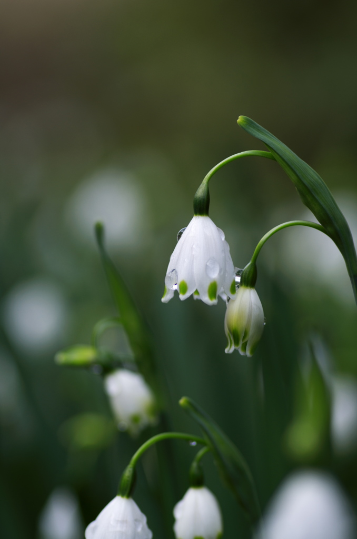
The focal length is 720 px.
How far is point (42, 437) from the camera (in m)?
0.229
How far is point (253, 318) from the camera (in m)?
0.136
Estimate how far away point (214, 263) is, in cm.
13.9
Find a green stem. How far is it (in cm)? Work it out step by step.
Pixel: (252, 267)
Opposite edges: (240, 277), (311, 221)
Span in the image = √((311 − 240)² + (277 − 221)²) = 90 px
Actual span ≈ 1.7 cm
Distance from the camera = focal length × actual span ÷ span in the image = 720 × 1.7 ÷ 90 = 13.6 cm
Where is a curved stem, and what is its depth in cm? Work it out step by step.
Pixel: (164, 438)
Opposite edges: (131, 457), (202, 438)
Span in the image = √((202 − 131)² + (457 − 438)²) = 73 px
Actual span ≈ 1.5 cm
Distance from the camera = focal length × actual span ÷ span in the image = 720 × 1.5 ÷ 73 = 14.8 cm
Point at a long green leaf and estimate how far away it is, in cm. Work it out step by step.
Pixel: (227, 460)
Opposite edges: (186, 397), (259, 517)
Span in the image = √((259 − 186)² + (517 − 397)²) = 140 px
Actual span ≈ 2.8 cm
Distance from the camera = focal length × actual span ÷ span in the image = 720 × 2.8 ÷ 140 = 14.4 cm
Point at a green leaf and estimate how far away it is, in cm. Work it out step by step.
Pixel: (129, 315)
Opposite edges: (96, 222), (158, 392)
Span in the image = √((158 − 96)² + (392 − 222)²) = 181 px
Actual span ≈ 4.3 cm
Distance from the camera = focal length × actual span ÷ span in the image = 720 × 4.3 ÷ 181 = 17.1 cm
